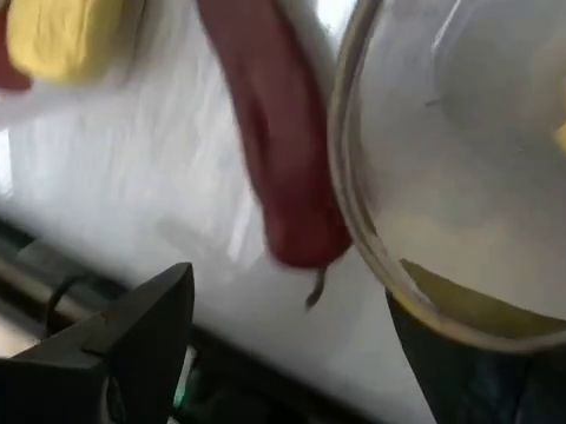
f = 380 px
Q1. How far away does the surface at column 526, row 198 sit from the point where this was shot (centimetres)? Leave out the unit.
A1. 14.6

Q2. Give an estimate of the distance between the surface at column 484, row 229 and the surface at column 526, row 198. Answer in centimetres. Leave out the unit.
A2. 1.8

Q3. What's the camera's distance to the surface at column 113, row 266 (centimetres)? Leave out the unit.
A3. 21.8

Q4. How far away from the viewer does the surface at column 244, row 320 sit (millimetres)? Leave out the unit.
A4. 207

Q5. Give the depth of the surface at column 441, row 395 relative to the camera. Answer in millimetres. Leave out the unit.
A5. 83

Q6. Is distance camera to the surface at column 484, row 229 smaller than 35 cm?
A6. yes

